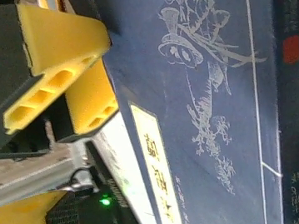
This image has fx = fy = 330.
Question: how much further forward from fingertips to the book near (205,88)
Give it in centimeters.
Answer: Roughly 2.7 centimeters

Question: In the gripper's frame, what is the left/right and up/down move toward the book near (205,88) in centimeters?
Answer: 0.6 centimeters right, 2.4 centimeters up

